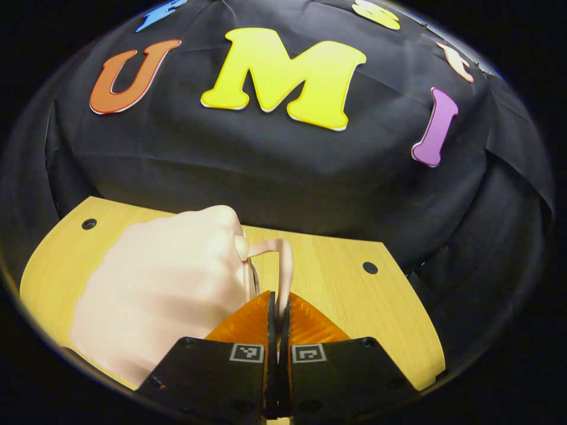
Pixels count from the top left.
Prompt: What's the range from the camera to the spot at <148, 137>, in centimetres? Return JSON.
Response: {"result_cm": 35.6}

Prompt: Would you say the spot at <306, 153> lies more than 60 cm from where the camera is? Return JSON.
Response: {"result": false}

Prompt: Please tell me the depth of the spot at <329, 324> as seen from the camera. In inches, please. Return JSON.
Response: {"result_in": 3.4}

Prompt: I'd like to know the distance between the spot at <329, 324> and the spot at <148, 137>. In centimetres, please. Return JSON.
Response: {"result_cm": 54.1}

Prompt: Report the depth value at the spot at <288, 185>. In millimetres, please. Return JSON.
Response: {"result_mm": 472}

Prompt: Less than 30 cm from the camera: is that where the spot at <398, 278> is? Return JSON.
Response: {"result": false}

